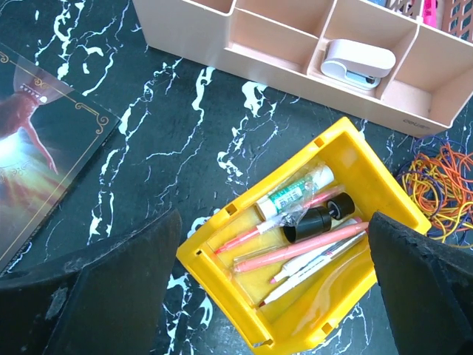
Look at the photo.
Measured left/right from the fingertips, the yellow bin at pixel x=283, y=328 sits 0.8 centimetres to the right.
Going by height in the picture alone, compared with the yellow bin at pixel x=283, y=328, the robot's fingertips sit higher.
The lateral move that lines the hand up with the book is 20.8 centimetres to the left.
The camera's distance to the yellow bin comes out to 27.7 centimetres.
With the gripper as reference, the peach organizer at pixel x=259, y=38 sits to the left.
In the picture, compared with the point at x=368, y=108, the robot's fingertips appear lower.
